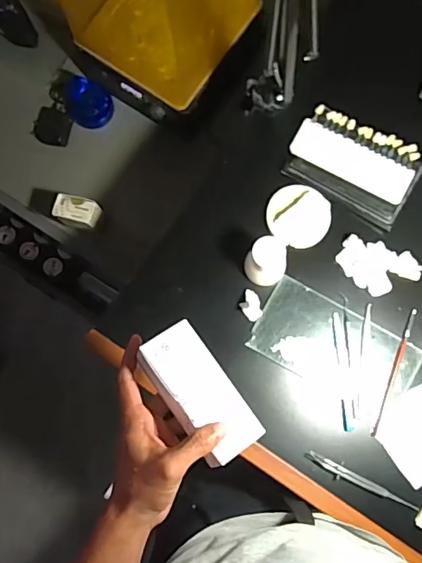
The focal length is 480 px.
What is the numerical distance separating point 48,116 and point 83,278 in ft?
1.368

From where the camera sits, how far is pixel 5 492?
1359mm

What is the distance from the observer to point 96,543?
38.6cm

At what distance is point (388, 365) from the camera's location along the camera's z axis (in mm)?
581

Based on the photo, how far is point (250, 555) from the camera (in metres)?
0.431

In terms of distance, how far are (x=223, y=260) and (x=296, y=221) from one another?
4.10 inches

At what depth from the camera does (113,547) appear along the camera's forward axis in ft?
1.273

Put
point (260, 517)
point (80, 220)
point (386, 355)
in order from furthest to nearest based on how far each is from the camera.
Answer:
point (80, 220), point (386, 355), point (260, 517)

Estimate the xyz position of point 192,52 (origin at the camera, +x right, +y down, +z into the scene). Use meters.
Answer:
(-0.026, -0.337, 0.772)

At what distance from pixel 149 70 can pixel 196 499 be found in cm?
64.1

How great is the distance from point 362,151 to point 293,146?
0.286ft

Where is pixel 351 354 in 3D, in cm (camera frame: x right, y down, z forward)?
(17.2, 9.0, 58.3)

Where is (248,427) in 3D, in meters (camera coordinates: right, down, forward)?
(0.035, 0.134, 0.431)

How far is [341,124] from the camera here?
63.1 centimetres

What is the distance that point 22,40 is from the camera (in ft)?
2.971

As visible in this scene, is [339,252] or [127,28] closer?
[339,252]

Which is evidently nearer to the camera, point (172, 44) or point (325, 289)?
point (325, 289)

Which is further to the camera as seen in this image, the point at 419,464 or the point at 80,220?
the point at 80,220

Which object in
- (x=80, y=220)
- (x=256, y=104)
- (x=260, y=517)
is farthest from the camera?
(x=80, y=220)

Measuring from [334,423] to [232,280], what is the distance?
215mm

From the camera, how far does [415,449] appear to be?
547 mm

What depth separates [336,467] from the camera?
0.550 meters

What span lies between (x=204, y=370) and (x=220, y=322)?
16.0 centimetres
